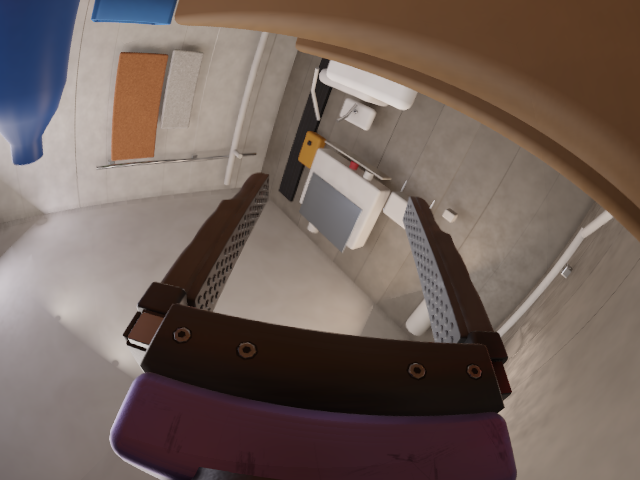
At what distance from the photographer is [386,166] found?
218.6 centimetres

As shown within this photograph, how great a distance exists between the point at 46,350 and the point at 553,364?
2310 mm

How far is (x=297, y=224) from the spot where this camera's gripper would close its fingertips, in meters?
2.94

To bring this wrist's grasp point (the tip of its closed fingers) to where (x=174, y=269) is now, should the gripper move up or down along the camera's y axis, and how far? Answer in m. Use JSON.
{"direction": "down", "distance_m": 0.035}

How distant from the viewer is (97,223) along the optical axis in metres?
2.06

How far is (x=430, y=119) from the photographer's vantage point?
6.026ft

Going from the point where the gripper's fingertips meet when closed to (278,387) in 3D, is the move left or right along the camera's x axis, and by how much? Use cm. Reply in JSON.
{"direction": "left", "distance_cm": 1.9}

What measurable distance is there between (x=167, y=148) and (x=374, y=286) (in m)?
2.34

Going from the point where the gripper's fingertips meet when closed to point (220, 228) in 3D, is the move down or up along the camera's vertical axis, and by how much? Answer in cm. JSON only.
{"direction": "down", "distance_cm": 2.1}

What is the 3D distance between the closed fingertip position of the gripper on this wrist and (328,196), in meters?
2.19

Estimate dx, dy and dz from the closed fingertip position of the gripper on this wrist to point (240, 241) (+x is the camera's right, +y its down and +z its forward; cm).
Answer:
(-4.5, 2.6, -4.5)

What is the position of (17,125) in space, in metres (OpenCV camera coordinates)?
(-0.190, -0.072, 0.099)

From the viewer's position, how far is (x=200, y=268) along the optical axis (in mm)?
89

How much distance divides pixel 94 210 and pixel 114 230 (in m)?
0.41

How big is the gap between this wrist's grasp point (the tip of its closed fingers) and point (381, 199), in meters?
1.97

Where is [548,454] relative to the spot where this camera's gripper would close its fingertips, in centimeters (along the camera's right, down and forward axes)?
(33.4, 34.8, 8.6)

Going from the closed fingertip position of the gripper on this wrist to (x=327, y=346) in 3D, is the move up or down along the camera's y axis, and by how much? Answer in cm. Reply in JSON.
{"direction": "down", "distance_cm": 4.8}

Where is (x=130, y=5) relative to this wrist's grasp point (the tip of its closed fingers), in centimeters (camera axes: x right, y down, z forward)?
(-21.7, -23.0, 2.6)

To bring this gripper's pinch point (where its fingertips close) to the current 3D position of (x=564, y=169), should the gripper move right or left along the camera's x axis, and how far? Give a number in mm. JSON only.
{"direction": "right", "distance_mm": 46}

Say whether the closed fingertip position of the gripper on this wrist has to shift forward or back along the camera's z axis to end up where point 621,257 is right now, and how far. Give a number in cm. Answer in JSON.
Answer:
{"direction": "forward", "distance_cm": 29.0}
